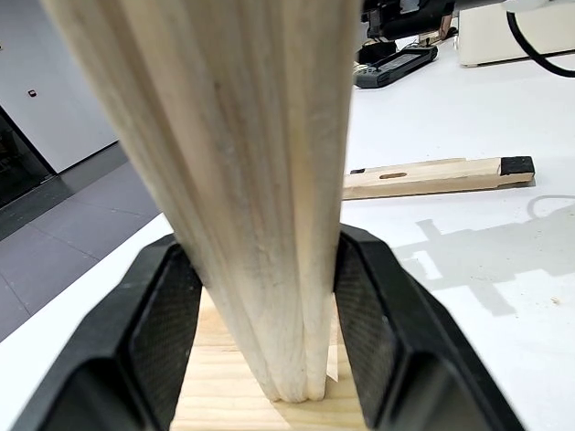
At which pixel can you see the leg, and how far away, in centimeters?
[241,179], 5.8 centimeters

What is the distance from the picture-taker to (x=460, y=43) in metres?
0.57

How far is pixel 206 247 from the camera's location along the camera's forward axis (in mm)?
70

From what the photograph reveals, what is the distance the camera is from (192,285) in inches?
3.16

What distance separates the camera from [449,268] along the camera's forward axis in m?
0.23

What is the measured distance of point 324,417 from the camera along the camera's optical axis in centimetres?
15.4

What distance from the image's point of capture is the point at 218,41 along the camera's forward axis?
4.3 centimetres

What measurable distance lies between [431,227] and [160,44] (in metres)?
0.29

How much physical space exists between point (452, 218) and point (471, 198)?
37mm

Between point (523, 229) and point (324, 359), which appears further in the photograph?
point (523, 229)

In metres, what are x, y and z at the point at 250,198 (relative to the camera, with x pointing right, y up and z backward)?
(-0.008, 0.004, -0.060)

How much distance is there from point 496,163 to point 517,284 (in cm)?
14.6

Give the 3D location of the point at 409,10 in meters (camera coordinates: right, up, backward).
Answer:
(0.064, 0.107, -0.149)

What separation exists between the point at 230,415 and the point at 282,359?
0.09 meters

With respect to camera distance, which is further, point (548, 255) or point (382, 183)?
point (382, 183)

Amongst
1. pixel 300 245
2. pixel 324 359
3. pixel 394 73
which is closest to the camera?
pixel 300 245

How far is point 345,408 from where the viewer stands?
0.506 ft

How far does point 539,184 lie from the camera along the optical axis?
0.901ft
